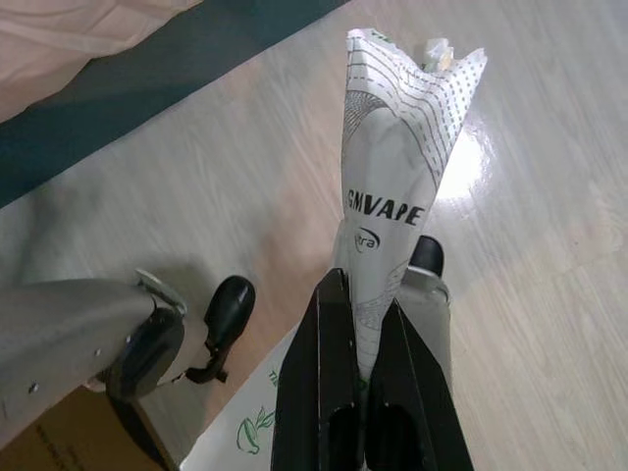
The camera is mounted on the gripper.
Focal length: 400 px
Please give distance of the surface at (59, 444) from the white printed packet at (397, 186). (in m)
Roughly 0.721 m in a straight line.
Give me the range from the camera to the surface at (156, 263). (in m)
0.699 m, roughly.
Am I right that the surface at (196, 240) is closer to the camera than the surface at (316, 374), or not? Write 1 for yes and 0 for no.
0
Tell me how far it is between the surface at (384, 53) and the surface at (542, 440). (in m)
That's roughly 0.732 m.
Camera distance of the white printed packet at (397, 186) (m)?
0.066 m from the camera.
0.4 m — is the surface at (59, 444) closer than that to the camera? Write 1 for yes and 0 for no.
0
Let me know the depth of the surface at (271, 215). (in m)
Close to 0.660 m.
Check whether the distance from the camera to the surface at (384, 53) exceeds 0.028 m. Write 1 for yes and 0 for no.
1
